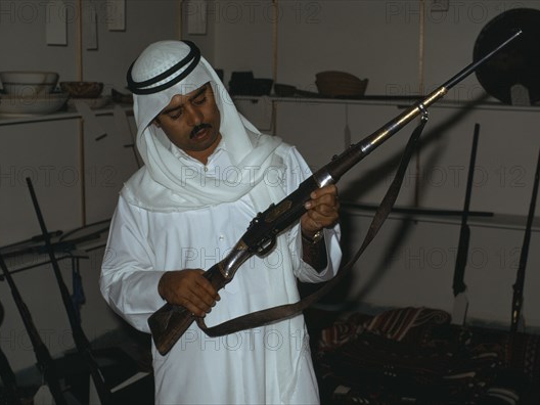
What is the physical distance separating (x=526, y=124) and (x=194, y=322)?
279cm

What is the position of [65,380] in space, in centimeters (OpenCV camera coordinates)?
(-82, 72, 311)

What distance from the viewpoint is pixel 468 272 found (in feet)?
13.8

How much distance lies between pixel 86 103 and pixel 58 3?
484mm

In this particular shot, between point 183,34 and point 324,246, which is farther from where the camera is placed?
point 183,34

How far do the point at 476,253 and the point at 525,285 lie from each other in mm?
306

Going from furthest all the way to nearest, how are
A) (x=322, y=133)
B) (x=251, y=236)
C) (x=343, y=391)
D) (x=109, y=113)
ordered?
(x=322, y=133), (x=109, y=113), (x=343, y=391), (x=251, y=236)

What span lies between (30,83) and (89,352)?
1107 millimetres

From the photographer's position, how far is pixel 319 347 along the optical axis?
140 inches

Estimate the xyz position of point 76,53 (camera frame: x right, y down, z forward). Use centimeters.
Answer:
(-94, -73, 376)

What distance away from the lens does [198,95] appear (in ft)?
5.85

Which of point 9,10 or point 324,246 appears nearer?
point 324,246

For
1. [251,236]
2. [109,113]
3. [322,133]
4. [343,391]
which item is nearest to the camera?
[251,236]

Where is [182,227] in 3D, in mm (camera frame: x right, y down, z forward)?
(-206, 59, 1815)

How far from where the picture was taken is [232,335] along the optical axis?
1791mm

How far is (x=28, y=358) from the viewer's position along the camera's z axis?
344cm

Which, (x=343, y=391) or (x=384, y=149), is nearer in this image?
(x=343, y=391)

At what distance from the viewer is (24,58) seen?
3.46 meters

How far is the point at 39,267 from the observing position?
11.5ft

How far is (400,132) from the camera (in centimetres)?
432

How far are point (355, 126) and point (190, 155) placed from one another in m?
2.63

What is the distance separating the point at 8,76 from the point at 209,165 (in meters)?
1.59

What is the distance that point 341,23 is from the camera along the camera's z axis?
14.5 feet
